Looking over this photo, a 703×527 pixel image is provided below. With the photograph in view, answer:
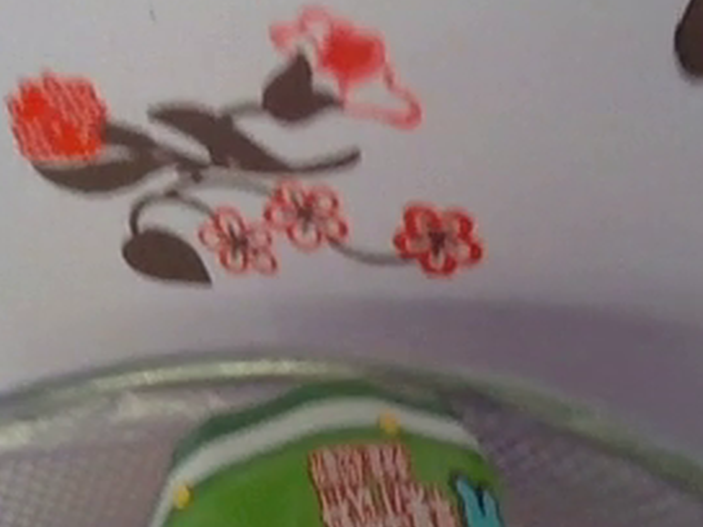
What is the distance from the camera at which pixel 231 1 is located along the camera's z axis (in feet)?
0.712

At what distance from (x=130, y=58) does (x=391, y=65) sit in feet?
0.204

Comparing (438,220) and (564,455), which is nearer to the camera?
(564,455)

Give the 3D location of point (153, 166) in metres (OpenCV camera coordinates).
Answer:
(-0.049, -0.023, 0.253)

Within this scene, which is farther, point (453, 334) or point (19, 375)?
point (19, 375)

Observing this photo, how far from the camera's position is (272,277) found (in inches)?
10.39

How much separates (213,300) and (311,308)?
0.096 ft

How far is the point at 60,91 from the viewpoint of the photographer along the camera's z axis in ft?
0.810

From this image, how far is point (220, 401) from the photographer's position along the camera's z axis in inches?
7.77

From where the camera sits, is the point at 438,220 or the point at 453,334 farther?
the point at 453,334

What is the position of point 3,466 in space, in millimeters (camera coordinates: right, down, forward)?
(-70, 41, 199)

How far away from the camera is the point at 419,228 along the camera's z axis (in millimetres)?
239

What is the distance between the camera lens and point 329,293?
0.261m

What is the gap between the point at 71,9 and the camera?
0.231 metres

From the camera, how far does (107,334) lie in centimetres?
30.0

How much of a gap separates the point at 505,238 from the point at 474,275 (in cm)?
1.4

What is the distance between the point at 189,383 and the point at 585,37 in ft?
0.336
